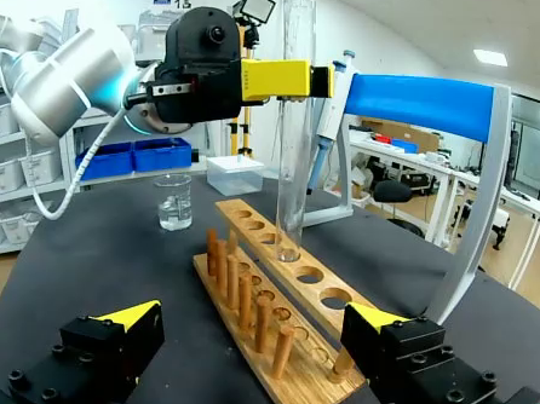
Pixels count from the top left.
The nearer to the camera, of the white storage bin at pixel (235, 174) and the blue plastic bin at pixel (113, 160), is the white storage bin.
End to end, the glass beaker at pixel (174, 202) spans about 3.8 in.
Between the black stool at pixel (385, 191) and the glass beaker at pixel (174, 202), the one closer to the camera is the glass beaker.
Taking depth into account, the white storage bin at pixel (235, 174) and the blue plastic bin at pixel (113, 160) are 52.5 in apart.
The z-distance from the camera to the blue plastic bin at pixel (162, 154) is 64.5 in.
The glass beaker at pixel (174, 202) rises 3.2 in from the table.
